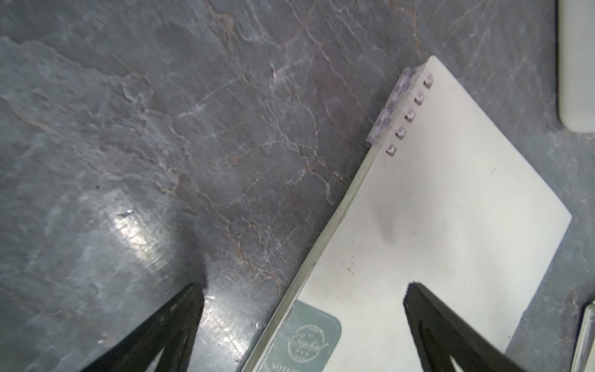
If the notebook at (x=449, y=217) slides right in the image, does the sideways gap between it and the grey-green label at (x=306, y=338) get smaller?
Answer:
no
If the notebook at (x=449, y=217) is struck on the side facing toward the grey-green label at (x=306, y=338), which way does it get knocked from the camera's view, left or right?
Answer:
right
